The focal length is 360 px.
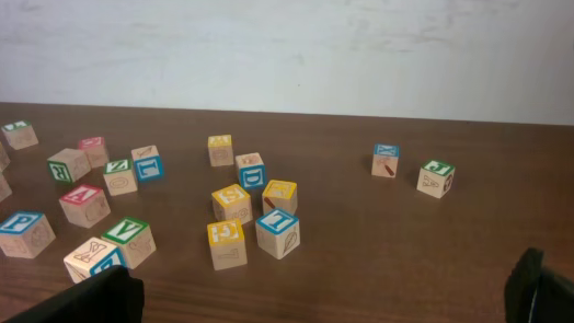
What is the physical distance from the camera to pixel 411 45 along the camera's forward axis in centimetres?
54.4

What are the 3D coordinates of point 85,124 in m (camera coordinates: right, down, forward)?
(-0.341, -0.063, 0.619)

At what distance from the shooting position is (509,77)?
1.783 feet

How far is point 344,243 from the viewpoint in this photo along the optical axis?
1.150 feet

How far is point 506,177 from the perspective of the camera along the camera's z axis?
44.0cm

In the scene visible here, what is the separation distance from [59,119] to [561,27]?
821 mm

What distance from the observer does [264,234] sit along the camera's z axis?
0.332 metres

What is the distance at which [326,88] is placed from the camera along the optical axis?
602mm

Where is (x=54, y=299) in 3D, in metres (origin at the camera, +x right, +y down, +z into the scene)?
(-0.047, 0.028, 0.074)

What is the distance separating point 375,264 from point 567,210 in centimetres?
24.4

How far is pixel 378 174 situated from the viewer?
17.91 inches

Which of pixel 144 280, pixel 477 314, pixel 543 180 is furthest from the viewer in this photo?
pixel 543 180

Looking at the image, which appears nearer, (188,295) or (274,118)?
(188,295)

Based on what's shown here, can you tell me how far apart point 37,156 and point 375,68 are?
0.524 metres

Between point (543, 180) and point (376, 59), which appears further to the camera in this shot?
point (376, 59)

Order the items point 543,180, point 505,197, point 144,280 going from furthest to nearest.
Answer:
point 543,180, point 505,197, point 144,280

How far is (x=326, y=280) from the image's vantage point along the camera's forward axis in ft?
1.020

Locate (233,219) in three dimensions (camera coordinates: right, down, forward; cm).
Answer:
(-4.9, 5.5, 33.9)

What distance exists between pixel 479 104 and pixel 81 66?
27.53 inches

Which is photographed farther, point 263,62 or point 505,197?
point 263,62

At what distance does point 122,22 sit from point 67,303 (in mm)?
632

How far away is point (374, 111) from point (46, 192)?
1.605 ft

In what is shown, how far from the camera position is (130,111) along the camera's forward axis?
66.4cm
